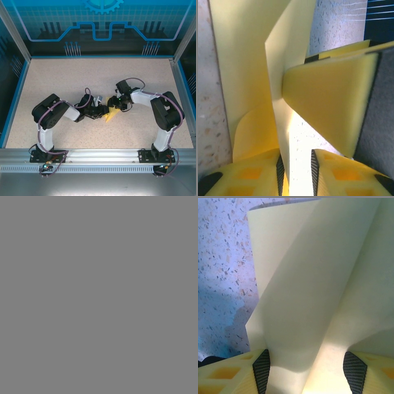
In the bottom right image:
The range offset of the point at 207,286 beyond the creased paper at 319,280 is 65 mm.
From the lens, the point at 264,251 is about 95 mm away.
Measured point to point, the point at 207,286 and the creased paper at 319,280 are 108 mm apart.
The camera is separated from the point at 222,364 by 73 mm.
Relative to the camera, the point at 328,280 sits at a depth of 75 mm.
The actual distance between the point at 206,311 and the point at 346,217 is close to 145 mm.
